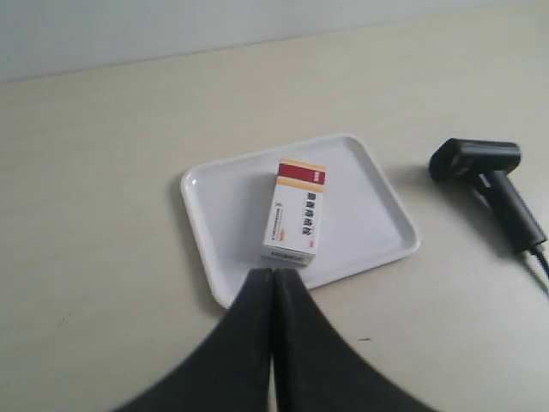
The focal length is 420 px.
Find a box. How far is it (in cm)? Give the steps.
Position in the image: (292, 232)
Edges: (271, 206), (320, 216)
Apparent size = √((320 − 271)² + (216 − 206)²) = 50 px
True size ≈ 5.7 cm
Distance from the camera = focal length × true size / apparent size = 420 × 5.7 / 50 = 47.9 cm
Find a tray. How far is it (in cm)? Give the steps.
Position in the image: (369, 232)
Edges: (196, 240), (396, 194)
Apparent size = √((396 − 196)² + (240 − 194)²) = 205 px
True size ≈ 26.0 cm
Distance from the camera = focal length × true size / apparent size = 420 × 26.0 / 205 = 53.3 cm
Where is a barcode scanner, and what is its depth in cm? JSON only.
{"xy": [481, 163], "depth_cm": 53.9}
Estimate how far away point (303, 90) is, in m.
0.65
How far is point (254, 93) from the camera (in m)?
0.63
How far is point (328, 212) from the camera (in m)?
0.53
